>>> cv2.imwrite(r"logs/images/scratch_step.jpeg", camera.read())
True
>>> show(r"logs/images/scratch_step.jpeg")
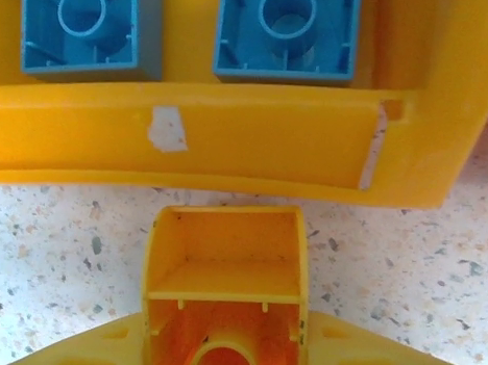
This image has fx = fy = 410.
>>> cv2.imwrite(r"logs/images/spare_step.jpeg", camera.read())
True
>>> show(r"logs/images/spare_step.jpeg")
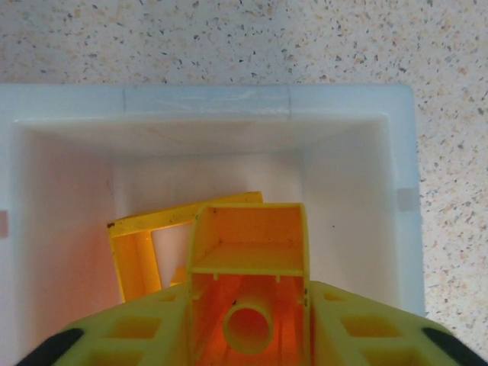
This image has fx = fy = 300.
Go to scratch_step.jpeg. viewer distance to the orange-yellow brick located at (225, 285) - 84 millimeters
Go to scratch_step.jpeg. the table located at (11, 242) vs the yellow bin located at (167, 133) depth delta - 48 millimeters
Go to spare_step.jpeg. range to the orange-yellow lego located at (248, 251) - 90 millimeters
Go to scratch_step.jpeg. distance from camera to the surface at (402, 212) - 113 millimeters
